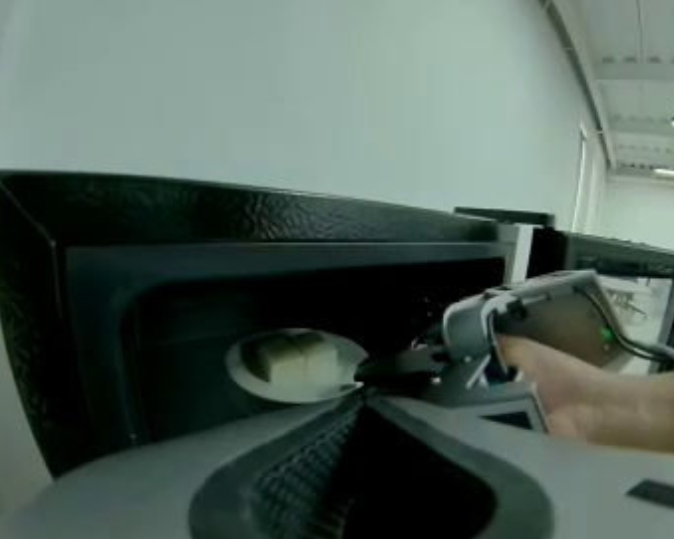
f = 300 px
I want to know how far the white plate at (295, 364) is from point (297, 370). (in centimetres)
Just about 0.7 cm.

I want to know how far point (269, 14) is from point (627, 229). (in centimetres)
Just about 476.1 cm.

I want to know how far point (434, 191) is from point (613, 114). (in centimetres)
Just about 354.6 cm.

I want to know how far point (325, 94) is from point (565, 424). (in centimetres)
Just about 73.9 cm.

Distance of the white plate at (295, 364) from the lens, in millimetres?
The white plate at (295, 364) sits about 292 mm away.

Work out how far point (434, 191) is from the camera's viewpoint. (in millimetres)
978 mm from the camera.

